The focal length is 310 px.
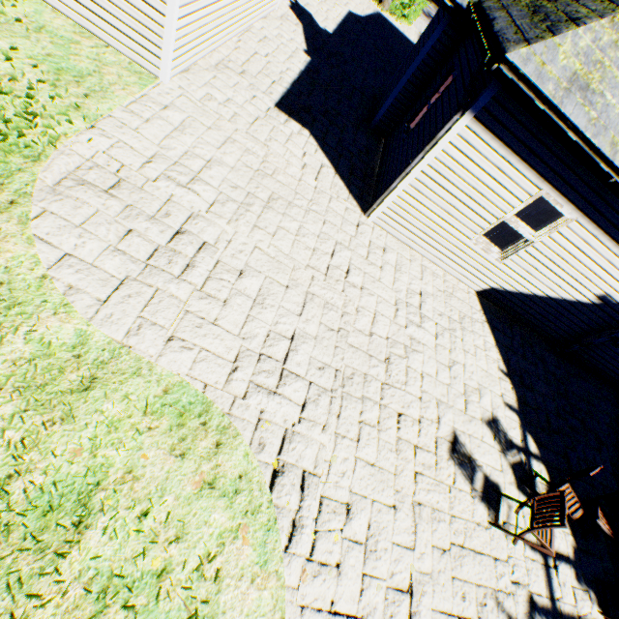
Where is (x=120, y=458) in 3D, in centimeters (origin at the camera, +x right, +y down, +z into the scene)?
(-189, 149, 309)

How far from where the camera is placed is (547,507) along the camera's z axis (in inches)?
177

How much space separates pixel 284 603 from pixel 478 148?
7.10 metres

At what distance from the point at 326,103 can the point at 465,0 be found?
3667 mm

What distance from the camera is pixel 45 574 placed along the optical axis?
8.24 feet

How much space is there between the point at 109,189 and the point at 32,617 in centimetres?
457

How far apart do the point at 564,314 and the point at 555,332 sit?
0.77 meters

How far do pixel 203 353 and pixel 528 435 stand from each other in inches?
266

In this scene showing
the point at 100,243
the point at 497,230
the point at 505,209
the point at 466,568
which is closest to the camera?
the point at 100,243

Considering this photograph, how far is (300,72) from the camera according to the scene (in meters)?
8.85

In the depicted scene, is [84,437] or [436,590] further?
[436,590]

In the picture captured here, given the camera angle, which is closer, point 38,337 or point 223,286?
point 38,337

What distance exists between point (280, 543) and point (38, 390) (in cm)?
297

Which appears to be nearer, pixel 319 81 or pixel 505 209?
pixel 505 209

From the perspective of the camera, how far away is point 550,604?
4.82 meters

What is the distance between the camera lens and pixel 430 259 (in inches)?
299

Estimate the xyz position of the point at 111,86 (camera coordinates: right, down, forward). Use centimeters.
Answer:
(-333, -375, 521)

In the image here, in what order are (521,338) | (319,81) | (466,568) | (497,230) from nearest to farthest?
(466,568) → (497,230) → (521,338) → (319,81)

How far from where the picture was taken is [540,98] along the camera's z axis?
4594 mm

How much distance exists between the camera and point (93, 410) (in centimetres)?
316

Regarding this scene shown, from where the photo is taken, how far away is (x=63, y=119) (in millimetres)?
4488

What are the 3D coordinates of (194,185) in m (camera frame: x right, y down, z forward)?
(-1.89, -2.05, 5.12)

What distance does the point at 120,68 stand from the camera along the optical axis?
5500 mm
